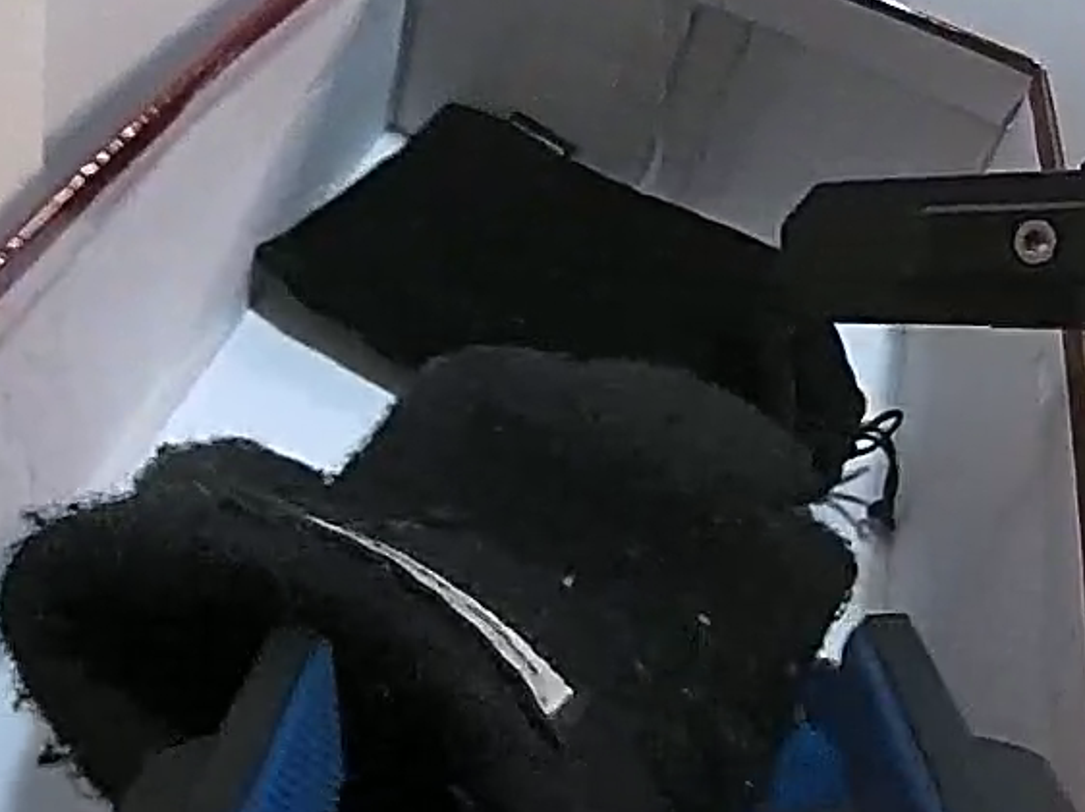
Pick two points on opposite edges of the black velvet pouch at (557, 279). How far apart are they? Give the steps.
Actual span: about 15.5 cm
Endpoints: (323, 206), (850, 371)
Span in the image = sqrt((850 - 323)^2 + (371 - 206)^2) = 552 px
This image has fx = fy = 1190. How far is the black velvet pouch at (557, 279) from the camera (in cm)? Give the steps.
Depth = focal length * actual span / span in the image = 1190 * 15.5 / 552 = 33.4 cm
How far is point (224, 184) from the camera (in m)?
0.261
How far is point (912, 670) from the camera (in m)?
0.103
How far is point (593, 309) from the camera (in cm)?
31.9
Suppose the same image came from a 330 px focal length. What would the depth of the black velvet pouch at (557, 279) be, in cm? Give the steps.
Depth = focal length * actual span / span in the image = 330 * 15.5 / 552 = 9.3 cm
